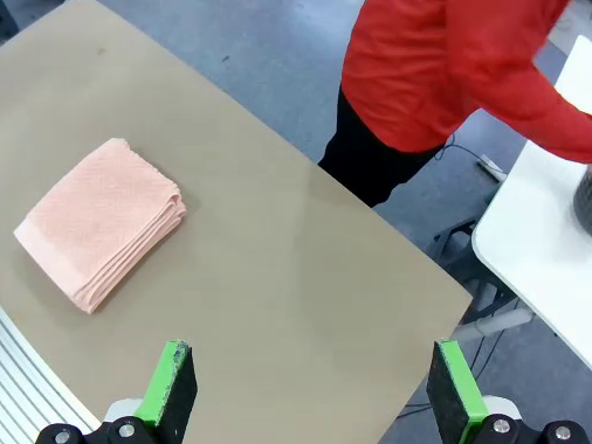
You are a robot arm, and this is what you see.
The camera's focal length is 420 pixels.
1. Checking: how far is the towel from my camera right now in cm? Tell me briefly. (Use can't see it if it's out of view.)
64.2cm or so.
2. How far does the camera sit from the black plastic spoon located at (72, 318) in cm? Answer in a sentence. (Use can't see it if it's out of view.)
can't see it
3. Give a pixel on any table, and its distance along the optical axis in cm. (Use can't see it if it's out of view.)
(295, 293), 70.1cm
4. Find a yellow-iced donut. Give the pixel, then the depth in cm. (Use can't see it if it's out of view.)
can't see it
